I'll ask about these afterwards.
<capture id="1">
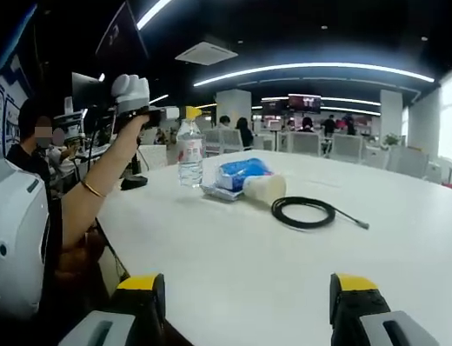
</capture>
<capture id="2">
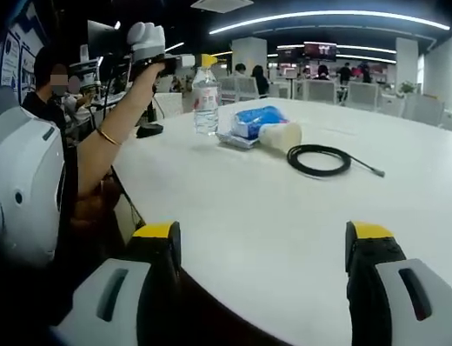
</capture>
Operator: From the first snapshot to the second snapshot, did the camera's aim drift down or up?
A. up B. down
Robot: B.
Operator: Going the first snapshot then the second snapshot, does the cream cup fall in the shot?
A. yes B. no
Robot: B.
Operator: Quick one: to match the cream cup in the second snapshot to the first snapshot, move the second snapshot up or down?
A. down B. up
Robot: A.
